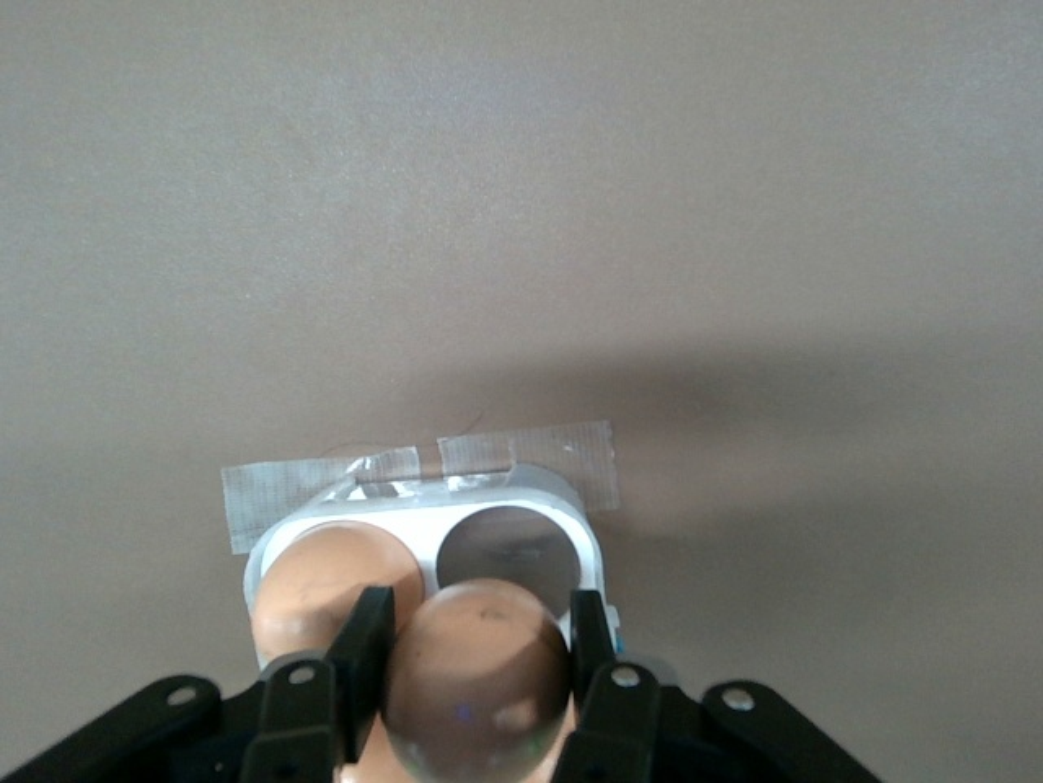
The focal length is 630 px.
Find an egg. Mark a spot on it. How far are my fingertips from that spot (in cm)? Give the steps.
Where the fingertips would meet: pixel (484, 623), depth: about 16.4 cm
Egg: pixel (310, 591), depth: about 15.3 cm
Ahead = object depth - fingertip depth = 15.3 - 16.4 = -1.1 cm
Right of the fingertips: about -4.2 cm
Down from the fingertips: about -1.2 cm
Straight-line distance = sqrt(ahead^2 + right^2 + down^2) = sqrt((-1.1)^2 + (-4.2)^2 + (-1.2)^2) = 4.5 cm
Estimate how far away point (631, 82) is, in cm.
18.8
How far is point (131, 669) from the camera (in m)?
0.23
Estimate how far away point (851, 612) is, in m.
0.21
